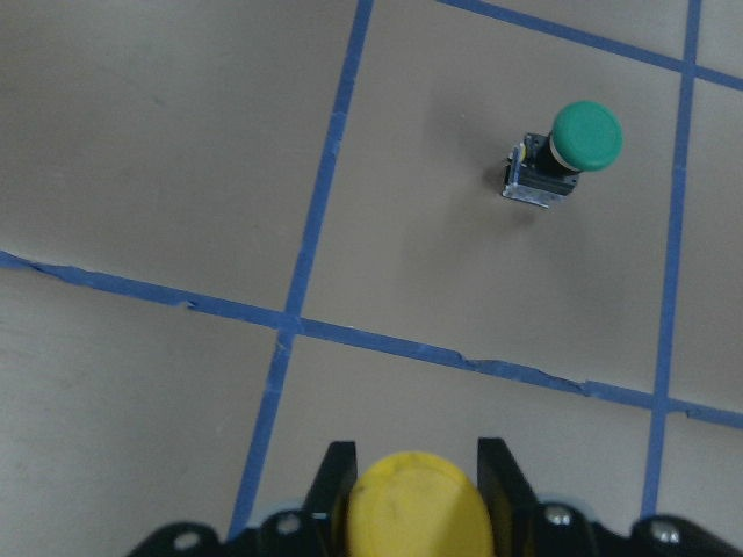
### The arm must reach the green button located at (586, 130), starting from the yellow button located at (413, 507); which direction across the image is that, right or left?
right

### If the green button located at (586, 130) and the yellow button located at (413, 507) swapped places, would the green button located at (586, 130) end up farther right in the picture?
no

